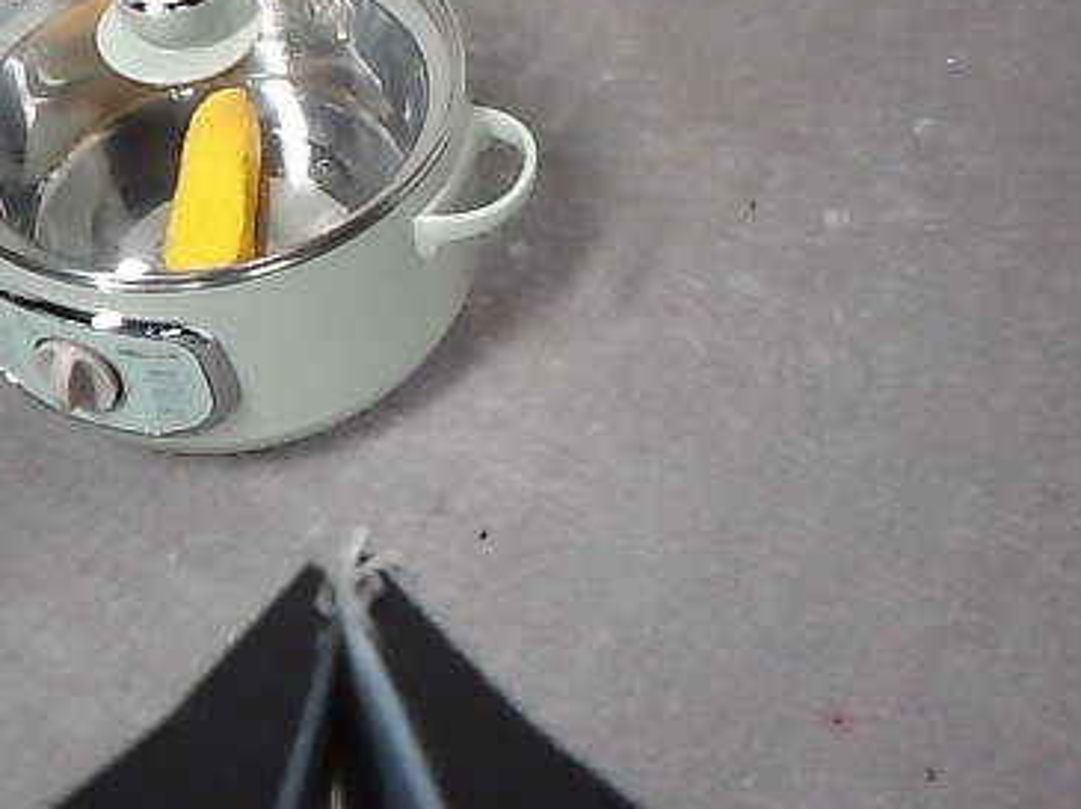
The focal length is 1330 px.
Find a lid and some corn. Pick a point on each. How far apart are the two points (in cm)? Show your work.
Lid: pixel (185, 75), depth ~ 53.6 cm
Corn: pixel (214, 182), depth ~ 61.5 cm
Offset across the image ~ 3.4 cm
Depth offset = 61.5 - 53.6 = 7.9 cm
Distance = sqrt(offset across the image**2 + depth offset**2) = sqrt(3.4**2 + 7.9**2) = 8.6 cm
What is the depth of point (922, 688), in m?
0.523
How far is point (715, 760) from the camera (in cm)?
51.4
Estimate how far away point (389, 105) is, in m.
0.621
